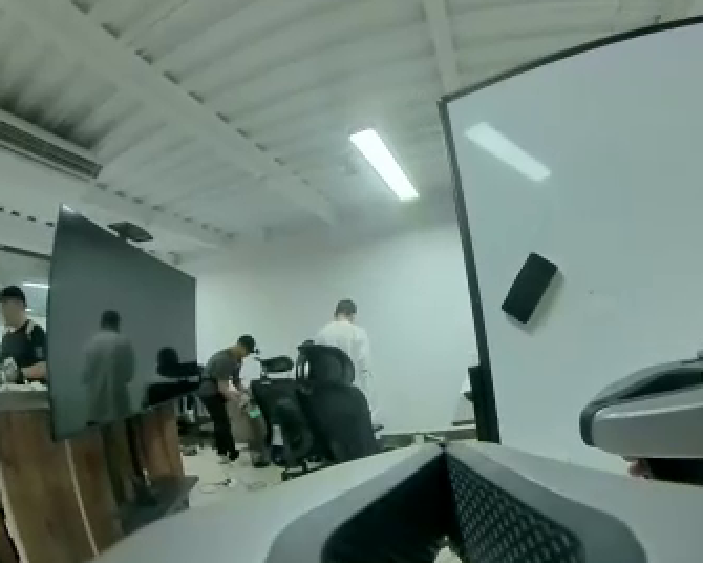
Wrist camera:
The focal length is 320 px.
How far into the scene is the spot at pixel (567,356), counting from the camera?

0.42 m.

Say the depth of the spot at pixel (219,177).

3.24 m.

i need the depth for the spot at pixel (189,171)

3.07 m.

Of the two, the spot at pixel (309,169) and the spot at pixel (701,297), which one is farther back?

The spot at pixel (309,169).

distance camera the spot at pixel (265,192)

3.65 m.

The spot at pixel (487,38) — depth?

1.58 m.

